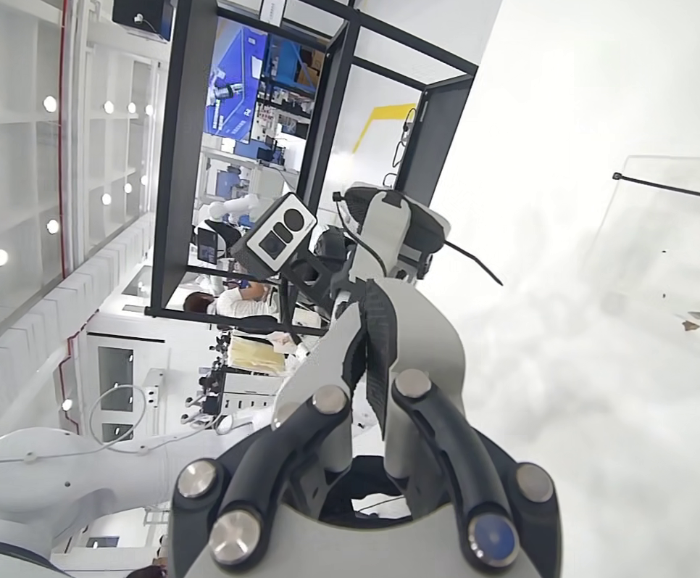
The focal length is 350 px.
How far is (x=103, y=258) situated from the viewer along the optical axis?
4.250 metres

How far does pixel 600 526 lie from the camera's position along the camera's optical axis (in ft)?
0.799

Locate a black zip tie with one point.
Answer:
[477,264]

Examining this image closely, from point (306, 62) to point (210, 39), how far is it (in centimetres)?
179.5

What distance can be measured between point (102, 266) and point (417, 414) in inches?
197.21

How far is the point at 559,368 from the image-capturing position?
0.299 meters

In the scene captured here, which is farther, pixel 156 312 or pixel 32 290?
pixel 32 290

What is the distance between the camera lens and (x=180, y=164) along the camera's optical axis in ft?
2.563

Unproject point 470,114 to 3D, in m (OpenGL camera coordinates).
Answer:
(0.177, 0.259, -0.489)

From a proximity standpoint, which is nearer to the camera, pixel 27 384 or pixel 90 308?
pixel 27 384

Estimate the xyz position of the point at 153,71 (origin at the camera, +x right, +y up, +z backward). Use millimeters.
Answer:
(-2427, 2670, -4242)

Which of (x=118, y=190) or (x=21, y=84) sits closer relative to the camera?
(x=21, y=84)

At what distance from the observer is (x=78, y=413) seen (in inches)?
167.07

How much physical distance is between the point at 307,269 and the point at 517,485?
24.9 cm

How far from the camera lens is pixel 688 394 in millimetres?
200

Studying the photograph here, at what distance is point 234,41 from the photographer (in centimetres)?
229.9

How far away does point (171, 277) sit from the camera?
0.878 metres

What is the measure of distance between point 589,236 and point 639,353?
105 millimetres
